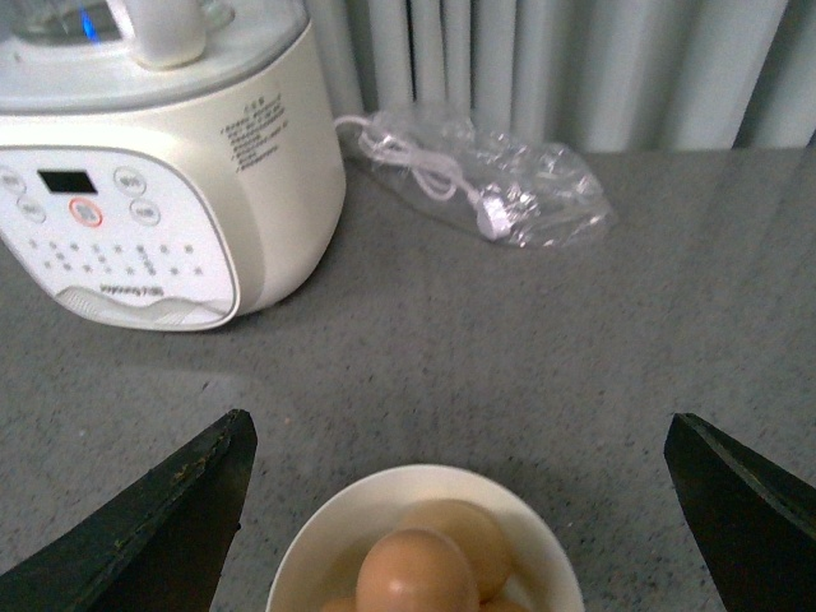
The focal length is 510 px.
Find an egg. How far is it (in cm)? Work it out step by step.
Position in the image: (415, 570)
Edges: (360, 570), (471, 570)
Apparent size = 471 - 360 = 111 px
Physical size ≈ 3.7 cm
Distance = focal length * physical size / apparent size = 510 * 3.7 / 111 = 17.0 cm
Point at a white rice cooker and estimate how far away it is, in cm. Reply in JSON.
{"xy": [174, 179], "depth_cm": 26.0}
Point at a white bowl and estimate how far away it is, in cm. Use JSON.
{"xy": [319, 568], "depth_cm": 21.4}
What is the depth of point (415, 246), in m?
0.426
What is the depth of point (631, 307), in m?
0.358
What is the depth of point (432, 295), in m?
0.382
